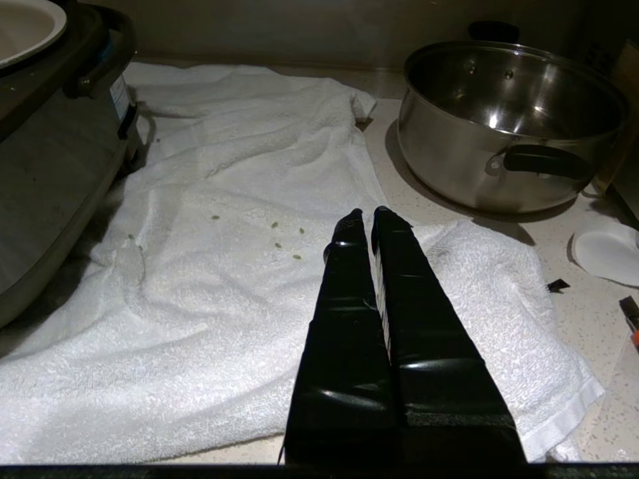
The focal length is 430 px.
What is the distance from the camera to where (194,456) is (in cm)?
28.4

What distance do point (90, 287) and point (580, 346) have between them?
421 mm

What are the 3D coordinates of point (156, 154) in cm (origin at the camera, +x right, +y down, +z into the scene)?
(-18.6, -9.7, 50.0)

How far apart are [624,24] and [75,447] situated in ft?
2.234

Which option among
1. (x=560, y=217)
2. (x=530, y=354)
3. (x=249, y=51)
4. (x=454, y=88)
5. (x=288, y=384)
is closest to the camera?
(x=530, y=354)

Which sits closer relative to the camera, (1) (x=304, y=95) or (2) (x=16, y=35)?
(2) (x=16, y=35)

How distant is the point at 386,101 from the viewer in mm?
642

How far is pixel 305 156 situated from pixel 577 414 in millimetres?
386

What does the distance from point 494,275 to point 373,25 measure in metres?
0.473

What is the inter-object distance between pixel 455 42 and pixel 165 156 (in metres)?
0.393

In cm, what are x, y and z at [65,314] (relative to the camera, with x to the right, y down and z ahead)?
(-20.5, 6.1, 35.7)

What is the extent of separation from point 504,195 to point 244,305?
0.281m

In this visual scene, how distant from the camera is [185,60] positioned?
2.214 feet

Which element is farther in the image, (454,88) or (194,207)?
(454,88)

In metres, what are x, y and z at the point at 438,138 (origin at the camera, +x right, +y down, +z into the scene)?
(0.123, -0.105, 0.438)

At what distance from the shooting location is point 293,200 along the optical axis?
473 millimetres

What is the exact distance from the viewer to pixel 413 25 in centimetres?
62.2

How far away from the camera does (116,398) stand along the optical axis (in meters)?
0.309

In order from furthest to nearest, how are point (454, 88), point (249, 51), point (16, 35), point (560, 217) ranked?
point (249, 51), point (454, 88), point (560, 217), point (16, 35)

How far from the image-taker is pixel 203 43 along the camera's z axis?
66.5cm

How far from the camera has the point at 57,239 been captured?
0.340 m

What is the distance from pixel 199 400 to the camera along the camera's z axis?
0.308m
